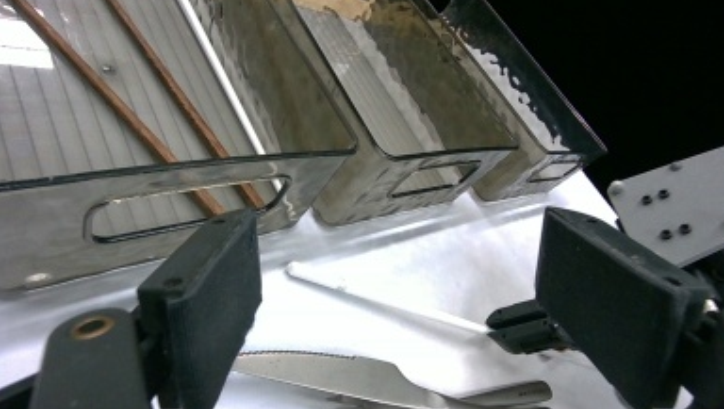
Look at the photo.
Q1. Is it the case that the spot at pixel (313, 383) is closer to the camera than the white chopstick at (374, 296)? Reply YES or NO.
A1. YES

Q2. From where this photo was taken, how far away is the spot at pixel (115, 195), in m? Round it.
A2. 0.14 meters

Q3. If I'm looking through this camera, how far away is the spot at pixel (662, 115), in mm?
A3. 933 millimeters

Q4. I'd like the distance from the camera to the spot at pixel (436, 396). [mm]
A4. 222 millimeters

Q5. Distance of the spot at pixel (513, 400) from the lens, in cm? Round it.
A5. 26 centimeters

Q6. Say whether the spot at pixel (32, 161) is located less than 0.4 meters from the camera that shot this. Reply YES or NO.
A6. YES

